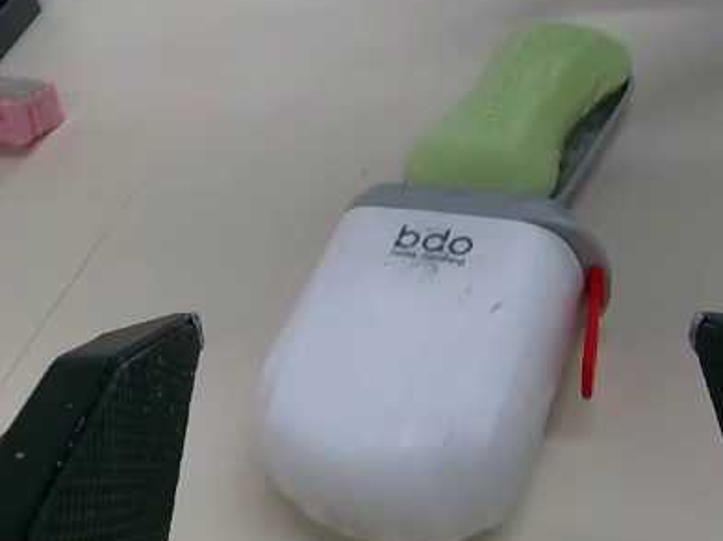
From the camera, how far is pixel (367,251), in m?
0.182 m
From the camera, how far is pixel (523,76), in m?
0.227 m
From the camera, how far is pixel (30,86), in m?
0.335 m
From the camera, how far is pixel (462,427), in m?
0.144 m
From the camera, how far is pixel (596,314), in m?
0.174 m
